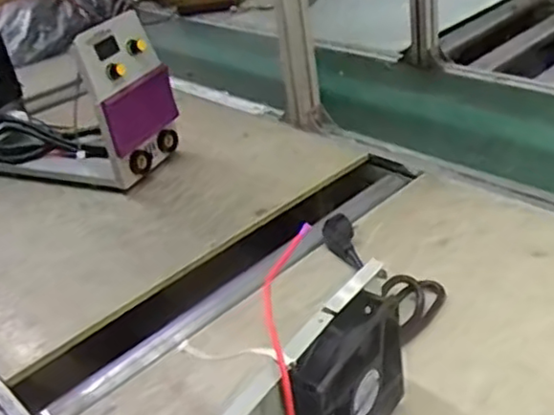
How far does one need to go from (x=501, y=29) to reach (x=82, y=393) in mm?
1316

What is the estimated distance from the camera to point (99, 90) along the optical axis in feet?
3.171

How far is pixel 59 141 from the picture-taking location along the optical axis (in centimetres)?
112.5

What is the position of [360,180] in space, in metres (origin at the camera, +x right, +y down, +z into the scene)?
(0.127, -0.042, 1.006)

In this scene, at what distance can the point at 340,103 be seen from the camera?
1.234 m

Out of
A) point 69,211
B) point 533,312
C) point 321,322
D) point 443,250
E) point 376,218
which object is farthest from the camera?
point 69,211

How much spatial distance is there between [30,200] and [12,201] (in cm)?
2.9

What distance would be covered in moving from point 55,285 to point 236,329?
0.821 feet

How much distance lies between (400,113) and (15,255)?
671 millimetres

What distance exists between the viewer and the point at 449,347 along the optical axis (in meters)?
0.671

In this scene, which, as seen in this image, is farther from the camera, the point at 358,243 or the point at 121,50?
the point at 121,50

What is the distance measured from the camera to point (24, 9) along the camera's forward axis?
1570mm

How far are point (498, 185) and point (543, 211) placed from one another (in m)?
0.091

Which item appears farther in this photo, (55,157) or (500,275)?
(55,157)

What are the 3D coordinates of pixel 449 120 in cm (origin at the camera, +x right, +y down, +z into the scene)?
(29.1, -14.8, 110.3)

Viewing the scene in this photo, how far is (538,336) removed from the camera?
66.8cm

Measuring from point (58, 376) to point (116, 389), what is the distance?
11.4cm

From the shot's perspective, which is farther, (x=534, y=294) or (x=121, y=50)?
(x=121, y=50)

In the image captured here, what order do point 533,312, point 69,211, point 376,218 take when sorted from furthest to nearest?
point 69,211 > point 376,218 > point 533,312

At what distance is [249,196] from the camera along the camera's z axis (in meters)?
0.993

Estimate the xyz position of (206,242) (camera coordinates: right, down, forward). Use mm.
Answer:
(-93, 46, 884)

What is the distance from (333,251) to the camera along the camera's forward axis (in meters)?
0.843

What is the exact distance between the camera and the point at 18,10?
157.3 cm
